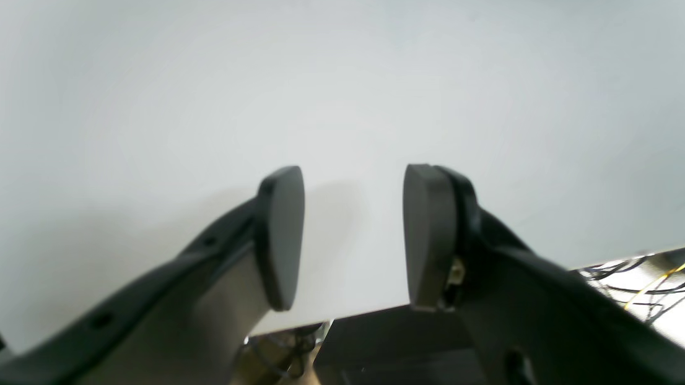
The estimated depth of the surface at x=16, y=158 from the camera is 8.7 inches.
The distance from the camera to the surface at x=45, y=151 is 8.3 inches.
From the viewpoint of this photo, the surface at x=379, y=124 is 5.6 inches away.
Looking at the surface at x=214, y=87 and the surface at x=479, y=35, the camera sits closer to the surface at x=479, y=35.
Measured in 3D, the distance from the surface at x=16, y=158 to the surface at x=214, y=87 is 6.3 inches.
Between the surface at x=165, y=17 and the surface at x=230, y=68, the distance is 1.5 inches.
